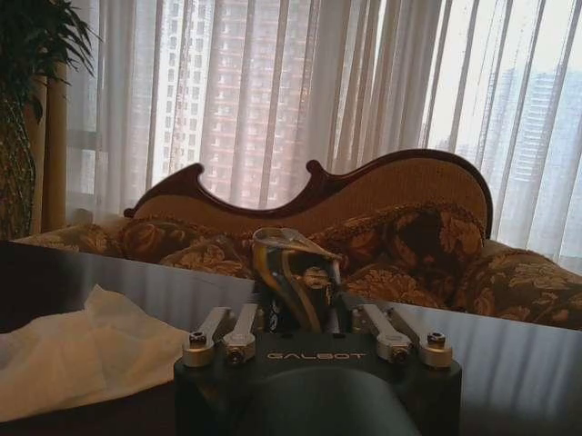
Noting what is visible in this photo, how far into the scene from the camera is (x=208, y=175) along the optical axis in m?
2.27

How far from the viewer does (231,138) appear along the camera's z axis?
222.9cm

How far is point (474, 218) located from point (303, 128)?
117.8cm

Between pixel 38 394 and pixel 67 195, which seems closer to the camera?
pixel 38 394

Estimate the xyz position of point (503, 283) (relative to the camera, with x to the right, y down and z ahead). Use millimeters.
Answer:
(662, 194, 1085)

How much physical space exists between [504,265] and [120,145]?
7.386ft

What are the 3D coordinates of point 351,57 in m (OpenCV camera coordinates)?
(0.376, -0.968, 2.096)

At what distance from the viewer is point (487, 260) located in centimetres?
125.4

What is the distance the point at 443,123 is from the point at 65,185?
241.7cm

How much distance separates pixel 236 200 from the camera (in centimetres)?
226.4

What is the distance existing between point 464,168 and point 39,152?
2.38 metres

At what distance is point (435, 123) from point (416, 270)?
1.17 meters

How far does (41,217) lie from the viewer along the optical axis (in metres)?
2.27

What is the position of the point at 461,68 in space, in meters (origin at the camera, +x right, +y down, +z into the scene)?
(1.006, -0.885, 2.045)

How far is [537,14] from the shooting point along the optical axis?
196.0cm

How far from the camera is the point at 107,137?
7.667ft

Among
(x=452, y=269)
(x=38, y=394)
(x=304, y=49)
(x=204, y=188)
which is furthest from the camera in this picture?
(x=304, y=49)

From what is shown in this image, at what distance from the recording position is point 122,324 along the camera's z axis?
233 millimetres

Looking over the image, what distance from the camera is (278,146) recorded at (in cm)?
220.3

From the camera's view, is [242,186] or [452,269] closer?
[452,269]

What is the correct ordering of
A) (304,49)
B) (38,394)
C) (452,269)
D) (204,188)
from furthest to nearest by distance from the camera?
(304,49), (204,188), (452,269), (38,394)

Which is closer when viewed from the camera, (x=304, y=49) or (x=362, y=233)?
(x=362, y=233)

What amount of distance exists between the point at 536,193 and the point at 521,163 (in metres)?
0.20
